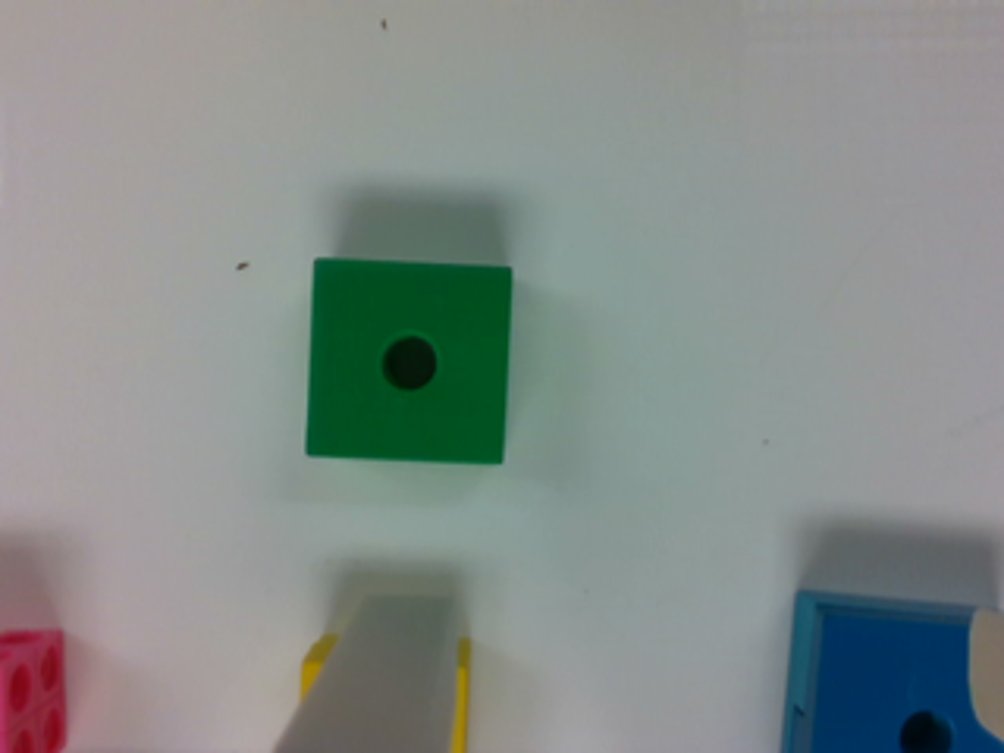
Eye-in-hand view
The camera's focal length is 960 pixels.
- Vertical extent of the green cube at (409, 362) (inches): 1.2
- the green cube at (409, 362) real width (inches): 2.3
